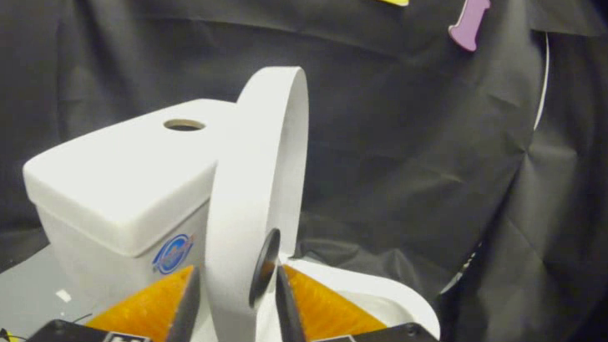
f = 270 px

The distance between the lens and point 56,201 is five inches.
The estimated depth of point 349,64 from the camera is thirty-three inches.
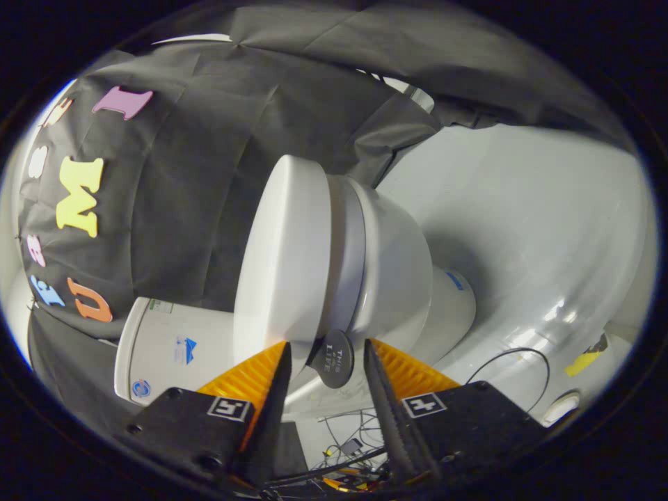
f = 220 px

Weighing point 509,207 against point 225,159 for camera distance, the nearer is point 509,207.
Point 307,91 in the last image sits twenty-seven inches from the camera.
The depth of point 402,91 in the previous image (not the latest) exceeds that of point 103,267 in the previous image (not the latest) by twenty-nine inches.
